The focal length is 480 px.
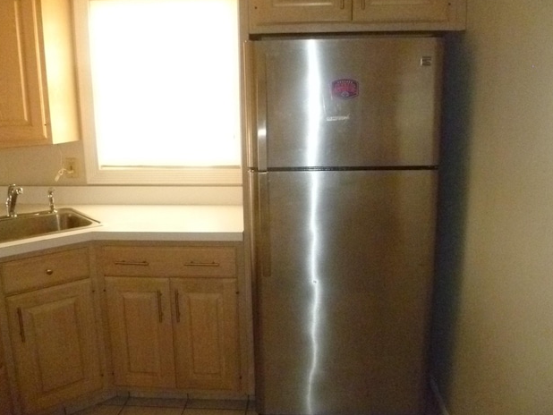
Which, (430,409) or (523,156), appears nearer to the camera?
(523,156)

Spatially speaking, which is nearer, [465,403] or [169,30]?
[465,403]

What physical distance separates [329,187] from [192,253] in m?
0.66

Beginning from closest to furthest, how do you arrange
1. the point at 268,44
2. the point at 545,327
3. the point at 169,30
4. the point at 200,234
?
the point at 545,327 < the point at 268,44 < the point at 200,234 < the point at 169,30

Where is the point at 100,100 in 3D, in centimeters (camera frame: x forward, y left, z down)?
(254, 93, -57)

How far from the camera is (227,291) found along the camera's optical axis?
6.69 ft

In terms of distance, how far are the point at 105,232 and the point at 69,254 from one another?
17 centimetres

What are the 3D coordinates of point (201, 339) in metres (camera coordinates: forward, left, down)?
(2.09, 0.33, 0.58)

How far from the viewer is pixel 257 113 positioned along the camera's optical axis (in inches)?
68.2

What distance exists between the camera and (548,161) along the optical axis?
48.0 inches

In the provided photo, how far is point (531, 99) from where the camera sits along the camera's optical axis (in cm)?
131

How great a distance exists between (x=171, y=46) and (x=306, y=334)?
1.57 m

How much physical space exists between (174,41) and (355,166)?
4.13ft

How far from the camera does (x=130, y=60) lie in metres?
2.48

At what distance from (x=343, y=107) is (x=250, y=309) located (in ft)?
3.03

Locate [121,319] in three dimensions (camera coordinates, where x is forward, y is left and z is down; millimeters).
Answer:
(2100, 679, 491)

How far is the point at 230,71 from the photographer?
2441mm

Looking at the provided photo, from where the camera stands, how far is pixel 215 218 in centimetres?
222

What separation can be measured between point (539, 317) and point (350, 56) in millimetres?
1024

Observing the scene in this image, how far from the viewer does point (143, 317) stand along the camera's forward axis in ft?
6.85

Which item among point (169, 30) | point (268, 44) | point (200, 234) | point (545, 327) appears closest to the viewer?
point (545, 327)

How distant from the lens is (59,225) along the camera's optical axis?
243 cm

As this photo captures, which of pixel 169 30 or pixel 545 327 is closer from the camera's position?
pixel 545 327
